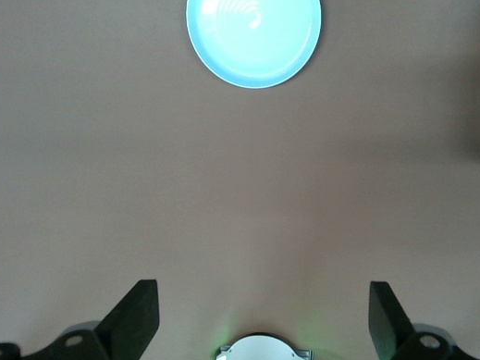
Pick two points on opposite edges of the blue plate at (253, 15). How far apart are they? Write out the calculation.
Actual span ≈ 18.4 cm
Opposite edges: (186, 15), (321, 15)
Span in pixels = 321 − 186 = 135 px
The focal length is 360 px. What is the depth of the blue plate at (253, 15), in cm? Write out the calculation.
Depth = focal length × actual span ÷ span in pixels = 360 × 18.4 ÷ 135 = 49.1 cm
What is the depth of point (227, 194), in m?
0.598
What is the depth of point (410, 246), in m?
0.611
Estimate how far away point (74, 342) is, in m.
0.102
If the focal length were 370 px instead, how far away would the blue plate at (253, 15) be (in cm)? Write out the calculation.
Depth = focal length × actual span ÷ span in pixels = 370 × 18.4 ÷ 135 = 50.4 cm
